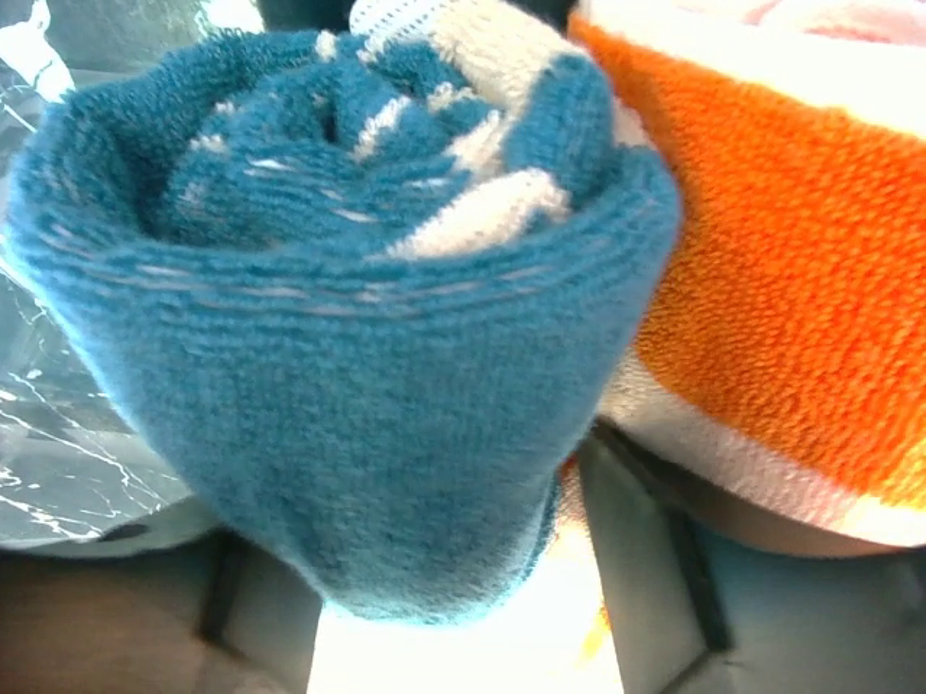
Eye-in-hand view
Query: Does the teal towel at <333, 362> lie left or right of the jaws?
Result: left
